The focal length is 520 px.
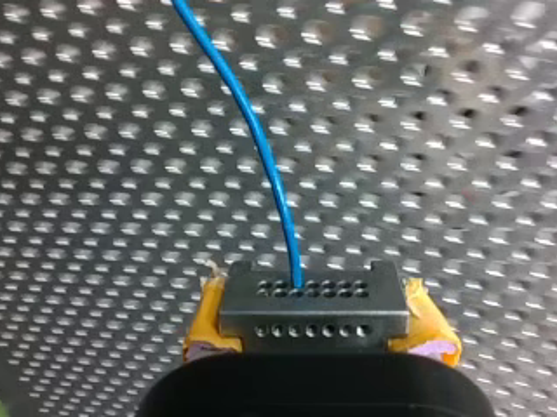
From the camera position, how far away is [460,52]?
204 mm

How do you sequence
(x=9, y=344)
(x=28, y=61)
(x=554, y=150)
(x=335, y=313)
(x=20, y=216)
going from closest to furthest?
(x=335, y=313) < (x=554, y=150) < (x=28, y=61) < (x=20, y=216) < (x=9, y=344)

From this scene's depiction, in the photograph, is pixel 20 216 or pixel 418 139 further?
pixel 20 216

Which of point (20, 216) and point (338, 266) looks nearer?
point (338, 266)

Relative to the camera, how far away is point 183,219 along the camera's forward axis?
29.1 centimetres

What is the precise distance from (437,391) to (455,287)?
0.20 m

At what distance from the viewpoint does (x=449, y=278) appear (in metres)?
0.26

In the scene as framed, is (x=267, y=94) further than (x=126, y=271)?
No

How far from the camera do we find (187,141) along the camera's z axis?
0.26 meters

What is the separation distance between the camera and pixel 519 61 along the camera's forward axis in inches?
7.86

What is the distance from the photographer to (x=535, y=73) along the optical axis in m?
0.20

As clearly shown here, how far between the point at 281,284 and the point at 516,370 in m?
0.22

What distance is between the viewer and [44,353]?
15.85 inches

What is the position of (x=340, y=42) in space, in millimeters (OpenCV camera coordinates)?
(25, -68, 215)

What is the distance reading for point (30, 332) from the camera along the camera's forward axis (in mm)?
392

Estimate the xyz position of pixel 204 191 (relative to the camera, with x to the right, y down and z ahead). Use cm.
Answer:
(-3.9, -0.9, 27.6)

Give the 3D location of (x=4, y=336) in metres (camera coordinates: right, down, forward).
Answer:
(-0.206, 0.096, 0.403)

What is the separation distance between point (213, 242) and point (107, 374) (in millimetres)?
171

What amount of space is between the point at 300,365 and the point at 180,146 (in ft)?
0.66

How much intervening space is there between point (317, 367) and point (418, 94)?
0.16 metres

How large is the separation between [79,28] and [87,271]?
154mm

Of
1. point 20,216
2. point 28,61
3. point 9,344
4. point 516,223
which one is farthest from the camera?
point 9,344

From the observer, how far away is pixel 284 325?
11.3cm
